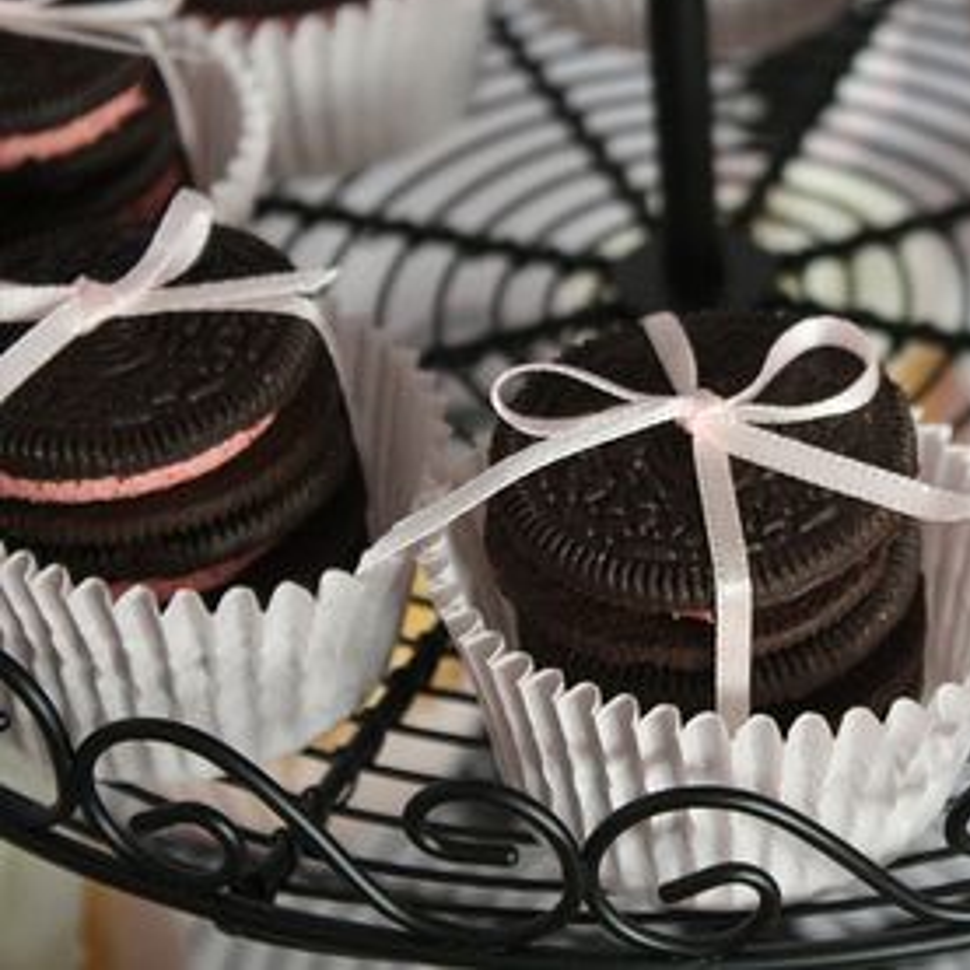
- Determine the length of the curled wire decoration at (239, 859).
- 5.1 cm
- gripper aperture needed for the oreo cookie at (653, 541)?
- 4.4 cm
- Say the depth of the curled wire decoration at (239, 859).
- 35.9 cm
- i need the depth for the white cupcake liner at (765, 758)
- 37.3 cm
